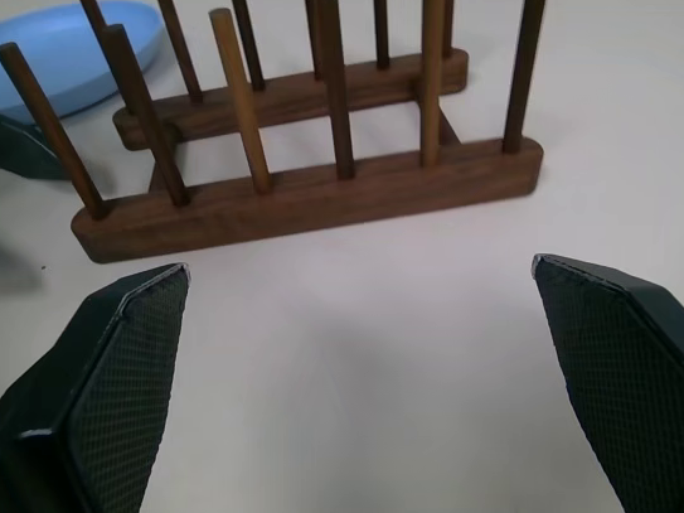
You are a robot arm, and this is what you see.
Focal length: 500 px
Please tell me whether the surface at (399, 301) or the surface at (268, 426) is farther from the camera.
The more distant is the surface at (399, 301).
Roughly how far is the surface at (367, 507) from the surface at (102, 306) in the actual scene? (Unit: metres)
Looks like 0.104 m.
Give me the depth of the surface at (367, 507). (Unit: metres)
Roughly 0.142 m.
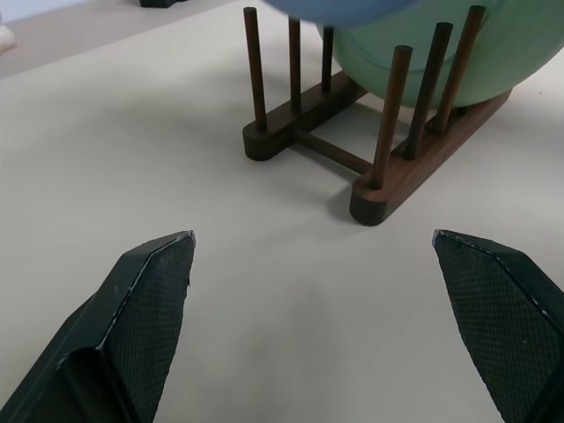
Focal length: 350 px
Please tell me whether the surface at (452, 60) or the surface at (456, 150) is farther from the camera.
The more distant is the surface at (456, 150).
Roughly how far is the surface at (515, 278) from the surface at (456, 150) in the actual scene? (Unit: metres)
Looks like 0.206 m.
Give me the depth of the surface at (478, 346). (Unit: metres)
Roughly 0.081 m.
